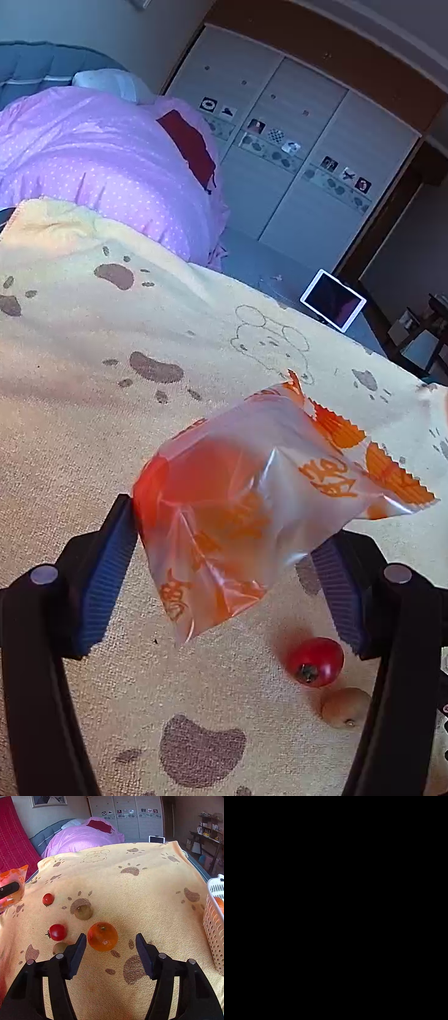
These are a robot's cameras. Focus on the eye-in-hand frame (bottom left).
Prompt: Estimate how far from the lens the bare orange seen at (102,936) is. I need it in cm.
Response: 12.3 cm.

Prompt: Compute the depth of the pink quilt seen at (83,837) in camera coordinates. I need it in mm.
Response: 882 mm.

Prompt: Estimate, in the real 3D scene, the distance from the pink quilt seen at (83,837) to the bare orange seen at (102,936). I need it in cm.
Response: 110.6 cm.

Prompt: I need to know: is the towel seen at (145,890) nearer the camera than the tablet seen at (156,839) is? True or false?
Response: True.

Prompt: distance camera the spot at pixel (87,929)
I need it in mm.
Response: 168 mm.

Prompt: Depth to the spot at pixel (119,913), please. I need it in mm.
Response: 180 mm.

